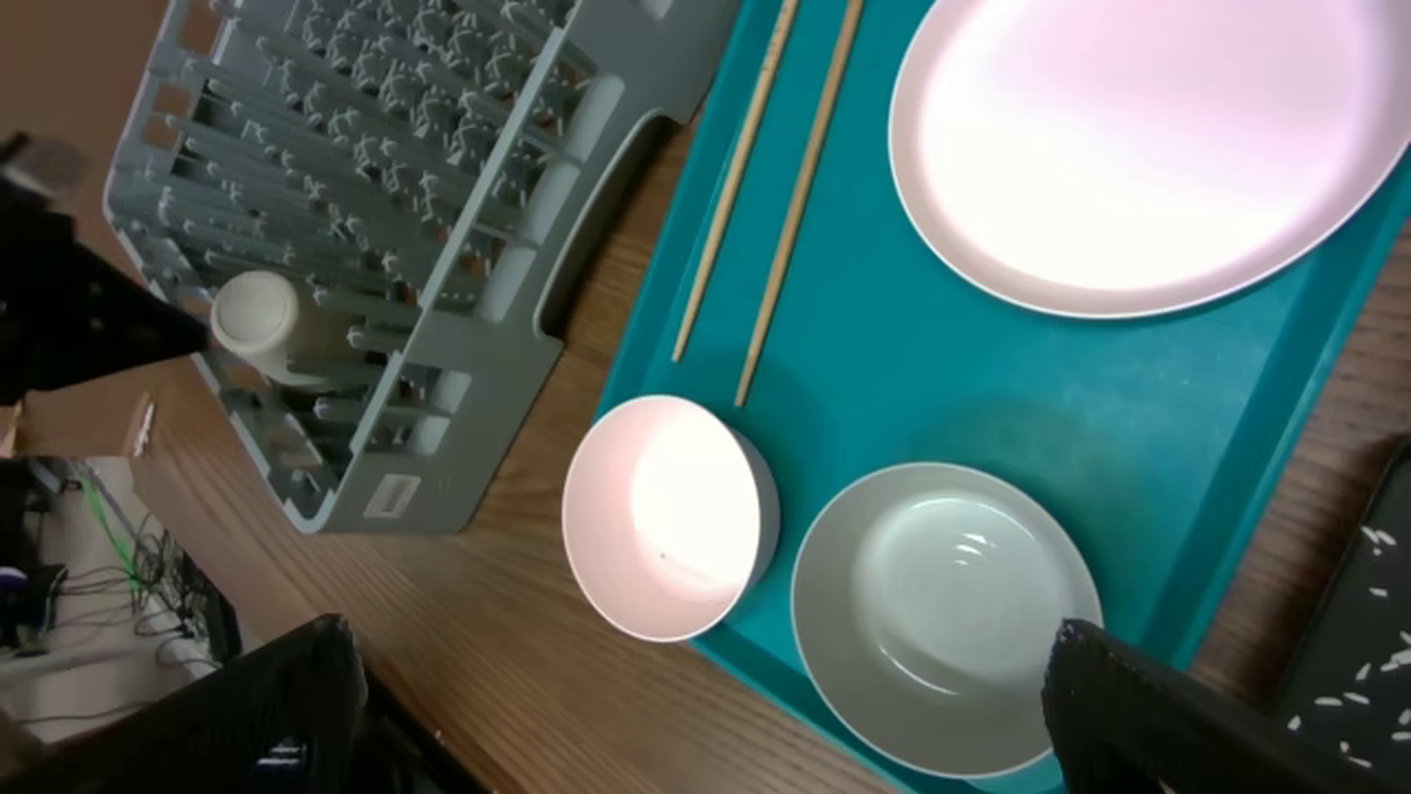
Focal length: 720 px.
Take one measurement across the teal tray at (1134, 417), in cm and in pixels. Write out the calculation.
True span: about 30.4 cm
Edge pixels: (643, 290), (1261, 511)
Apparent span = sqrt((1261 - 643)^2 + (511 - 290)^2) = 656 px
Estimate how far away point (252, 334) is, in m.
0.453
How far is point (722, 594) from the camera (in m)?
0.371
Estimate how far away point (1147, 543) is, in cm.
28.4
